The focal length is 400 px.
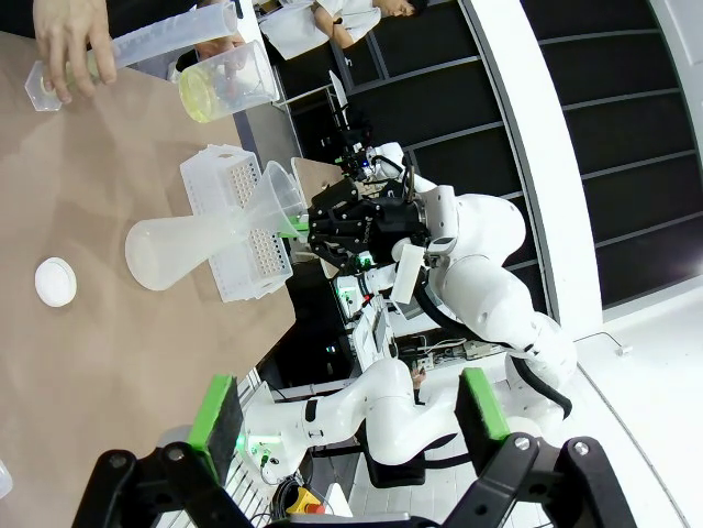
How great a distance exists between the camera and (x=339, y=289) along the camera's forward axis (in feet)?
6.39

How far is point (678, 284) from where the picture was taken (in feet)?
12.74

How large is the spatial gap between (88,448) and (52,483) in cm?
6.7

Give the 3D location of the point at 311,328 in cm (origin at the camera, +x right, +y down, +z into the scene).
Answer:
(-19.8, 29.0, 201.0)

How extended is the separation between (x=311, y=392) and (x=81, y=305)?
1.74 meters

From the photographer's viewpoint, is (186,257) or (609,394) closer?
(186,257)

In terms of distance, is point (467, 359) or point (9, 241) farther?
point (467, 359)

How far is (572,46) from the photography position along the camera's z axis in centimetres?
357.5

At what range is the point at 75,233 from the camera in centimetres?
39.8

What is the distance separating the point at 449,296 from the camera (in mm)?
539

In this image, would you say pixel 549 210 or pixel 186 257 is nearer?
pixel 186 257

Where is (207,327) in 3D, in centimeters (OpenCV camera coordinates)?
(-24.1, 9.4, 63.6)

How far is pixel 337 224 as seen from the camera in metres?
0.49

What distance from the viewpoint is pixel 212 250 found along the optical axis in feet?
1.62

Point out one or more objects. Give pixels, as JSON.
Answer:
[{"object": "beaker", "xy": [214, 89]}]

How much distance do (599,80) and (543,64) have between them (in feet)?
2.39

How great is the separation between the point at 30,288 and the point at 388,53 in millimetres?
4685

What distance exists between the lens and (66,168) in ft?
1.30
